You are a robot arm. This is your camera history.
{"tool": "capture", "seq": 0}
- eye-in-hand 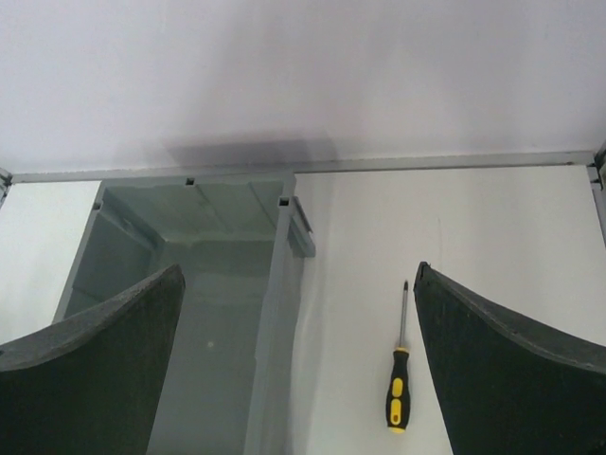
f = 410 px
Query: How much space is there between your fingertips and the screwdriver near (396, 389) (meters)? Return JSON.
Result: {"value_m": 0.427}
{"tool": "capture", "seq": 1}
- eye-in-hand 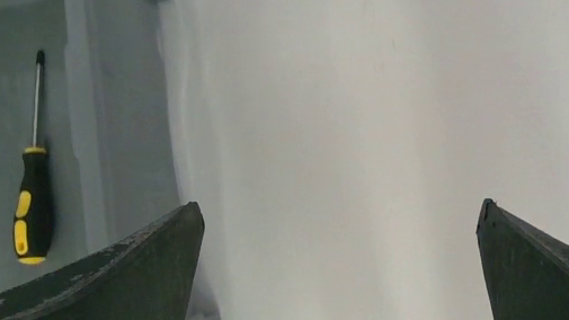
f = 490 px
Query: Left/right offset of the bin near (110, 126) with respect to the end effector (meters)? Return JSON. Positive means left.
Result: {"left_m": 0.148}
